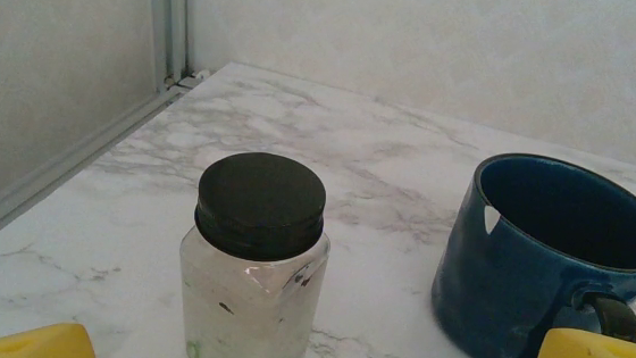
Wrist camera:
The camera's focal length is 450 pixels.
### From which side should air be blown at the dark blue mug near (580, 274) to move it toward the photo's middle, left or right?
right

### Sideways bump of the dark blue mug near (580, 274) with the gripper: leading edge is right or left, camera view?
right

